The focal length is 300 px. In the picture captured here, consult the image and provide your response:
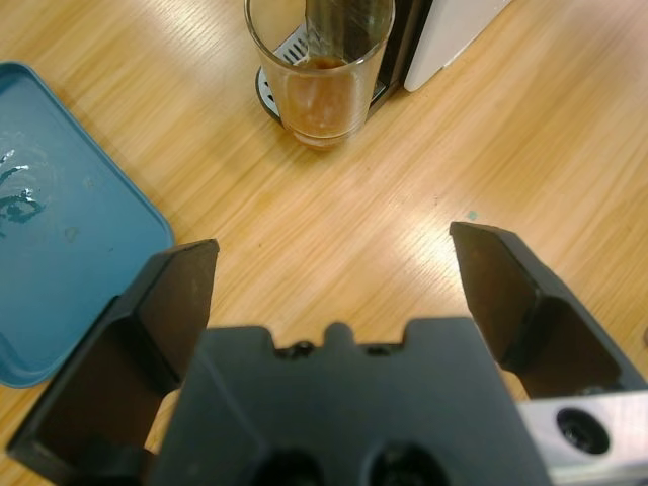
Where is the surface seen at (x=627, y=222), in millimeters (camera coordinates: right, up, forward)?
(248, 34, 246)

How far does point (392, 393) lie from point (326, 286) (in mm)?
192

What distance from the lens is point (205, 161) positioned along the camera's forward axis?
0.24 m

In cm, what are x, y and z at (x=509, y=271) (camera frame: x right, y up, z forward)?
(4.8, -0.2, 8.1)

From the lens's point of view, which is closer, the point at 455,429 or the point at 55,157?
the point at 455,429

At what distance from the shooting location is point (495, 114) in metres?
0.25

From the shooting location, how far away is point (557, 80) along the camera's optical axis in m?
0.26

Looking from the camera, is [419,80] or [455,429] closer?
[455,429]

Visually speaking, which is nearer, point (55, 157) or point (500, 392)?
point (500, 392)

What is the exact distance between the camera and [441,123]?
0.827 ft

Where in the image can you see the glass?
(322, 71)

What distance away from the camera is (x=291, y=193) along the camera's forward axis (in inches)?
9.55

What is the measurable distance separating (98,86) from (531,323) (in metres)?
0.34

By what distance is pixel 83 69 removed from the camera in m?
0.25

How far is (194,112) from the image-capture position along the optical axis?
24.7 cm

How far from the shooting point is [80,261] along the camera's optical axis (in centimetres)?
23.0

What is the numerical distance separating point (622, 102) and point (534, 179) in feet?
0.39

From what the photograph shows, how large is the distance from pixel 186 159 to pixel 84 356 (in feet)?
0.71
